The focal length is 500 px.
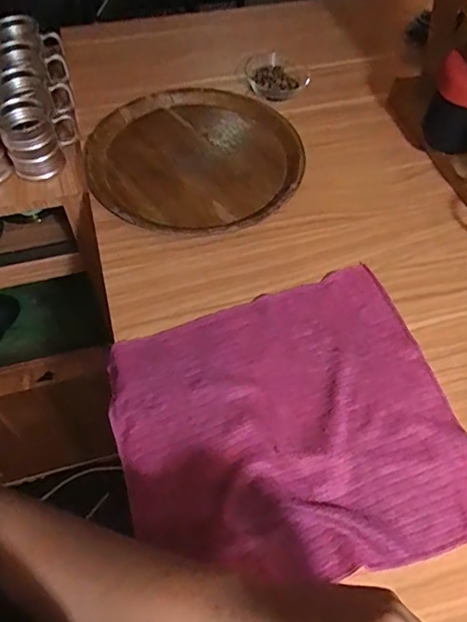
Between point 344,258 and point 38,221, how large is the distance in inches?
21.08

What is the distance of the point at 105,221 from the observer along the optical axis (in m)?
0.632

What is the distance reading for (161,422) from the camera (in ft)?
1.614

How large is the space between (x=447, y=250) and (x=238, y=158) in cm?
30.1

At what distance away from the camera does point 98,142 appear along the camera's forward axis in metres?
0.705

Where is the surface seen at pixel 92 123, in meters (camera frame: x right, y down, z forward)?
(-0.206, -0.273, 0.728)

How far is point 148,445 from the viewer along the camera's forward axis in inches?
18.90

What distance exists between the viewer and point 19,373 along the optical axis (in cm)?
103.1

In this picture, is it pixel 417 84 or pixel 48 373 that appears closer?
pixel 417 84

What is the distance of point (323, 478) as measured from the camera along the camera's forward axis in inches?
18.13

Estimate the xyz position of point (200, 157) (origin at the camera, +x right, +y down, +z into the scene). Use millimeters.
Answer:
(-45, -212, 689)

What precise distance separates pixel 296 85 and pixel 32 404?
835mm

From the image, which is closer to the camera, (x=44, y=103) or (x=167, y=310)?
(x=167, y=310)

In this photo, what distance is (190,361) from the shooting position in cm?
52.7

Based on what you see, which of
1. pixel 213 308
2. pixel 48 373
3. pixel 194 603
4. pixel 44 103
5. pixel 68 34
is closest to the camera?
pixel 194 603

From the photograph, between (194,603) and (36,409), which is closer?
(194,603)

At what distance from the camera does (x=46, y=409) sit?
112.6 centimetres

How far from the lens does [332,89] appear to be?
2.536 feet

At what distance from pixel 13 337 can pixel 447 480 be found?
951 millimetres

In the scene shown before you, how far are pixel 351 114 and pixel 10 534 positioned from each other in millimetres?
685

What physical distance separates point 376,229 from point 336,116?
0.215 metres

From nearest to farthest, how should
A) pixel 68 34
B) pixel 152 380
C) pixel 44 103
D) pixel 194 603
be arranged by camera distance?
pixel 194 603
pixel 152 380
pixel 44 103
pixel 68 34

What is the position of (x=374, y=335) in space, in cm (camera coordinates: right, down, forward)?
(15.3, 2.7, 54.5)
